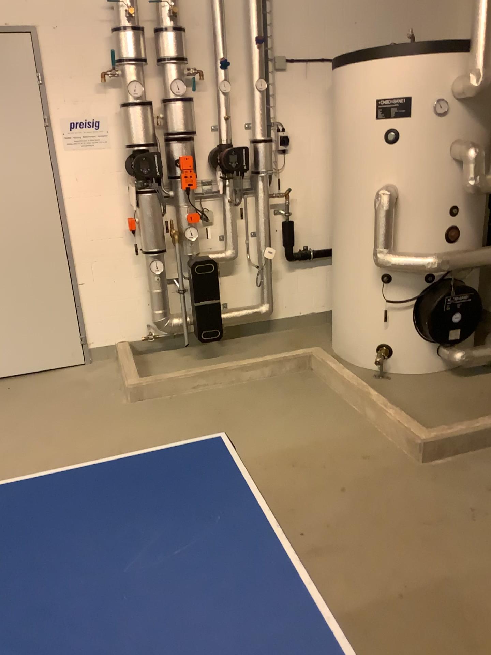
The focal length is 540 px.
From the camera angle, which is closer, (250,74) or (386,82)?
(386,82)

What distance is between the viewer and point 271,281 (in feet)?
14.3

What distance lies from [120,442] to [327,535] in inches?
50.5

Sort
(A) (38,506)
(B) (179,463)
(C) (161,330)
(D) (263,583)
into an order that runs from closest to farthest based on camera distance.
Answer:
(D) (263,583)
(A) (38,506)
(B) (179,463)
(C) (161,330)

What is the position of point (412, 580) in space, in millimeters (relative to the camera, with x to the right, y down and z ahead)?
(601, 934, 1948)

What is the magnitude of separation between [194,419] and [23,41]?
2.54 m

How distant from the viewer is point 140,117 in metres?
3.43

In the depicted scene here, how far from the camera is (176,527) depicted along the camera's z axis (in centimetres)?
116

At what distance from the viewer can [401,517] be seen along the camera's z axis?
2268 millimetres

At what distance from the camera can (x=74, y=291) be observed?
386 centimetres

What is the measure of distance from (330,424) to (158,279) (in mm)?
1676

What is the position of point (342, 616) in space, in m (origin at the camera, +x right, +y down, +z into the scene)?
(0.33, 0.99, 1.82)

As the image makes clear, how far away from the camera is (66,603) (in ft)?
3.21

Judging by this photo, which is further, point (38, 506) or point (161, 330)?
point (161, 330)

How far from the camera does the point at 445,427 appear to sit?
8.82ft

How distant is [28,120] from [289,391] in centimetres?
239

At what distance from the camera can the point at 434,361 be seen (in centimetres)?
350

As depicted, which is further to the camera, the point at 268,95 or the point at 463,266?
the point at 268,95

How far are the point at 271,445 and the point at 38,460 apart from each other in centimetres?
122

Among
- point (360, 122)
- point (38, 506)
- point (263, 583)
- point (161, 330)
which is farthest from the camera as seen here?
point (161, 330)

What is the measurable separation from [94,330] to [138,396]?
2.91 ft

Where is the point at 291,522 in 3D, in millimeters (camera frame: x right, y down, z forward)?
(197, 841, 2264)

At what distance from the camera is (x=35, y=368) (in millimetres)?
3928
